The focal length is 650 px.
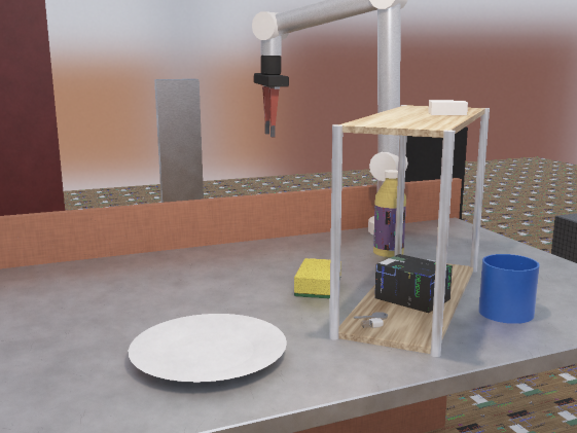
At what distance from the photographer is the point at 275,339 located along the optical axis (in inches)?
37.85

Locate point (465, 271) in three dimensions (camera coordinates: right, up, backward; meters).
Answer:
(0.352, -0.108, -1.272)

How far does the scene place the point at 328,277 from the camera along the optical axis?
1155 millimetres

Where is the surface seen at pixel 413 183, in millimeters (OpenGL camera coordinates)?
(323, 85, -1655)

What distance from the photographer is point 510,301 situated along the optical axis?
40.76 inches

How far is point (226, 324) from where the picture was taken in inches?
40.34

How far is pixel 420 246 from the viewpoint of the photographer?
147.0 centimetres

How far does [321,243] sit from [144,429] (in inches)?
31.52

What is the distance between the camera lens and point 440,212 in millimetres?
880

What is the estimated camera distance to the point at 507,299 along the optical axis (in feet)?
3.399

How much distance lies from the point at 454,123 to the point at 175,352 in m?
0.526

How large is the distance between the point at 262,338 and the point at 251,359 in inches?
2.45

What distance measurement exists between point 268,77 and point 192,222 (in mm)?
410

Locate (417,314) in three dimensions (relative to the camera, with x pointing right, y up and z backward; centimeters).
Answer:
(21.3, -16.2, -106.1)

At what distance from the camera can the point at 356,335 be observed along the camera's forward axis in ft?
3.218

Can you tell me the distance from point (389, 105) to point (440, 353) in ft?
2.347

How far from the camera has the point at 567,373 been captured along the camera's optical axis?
2.197m
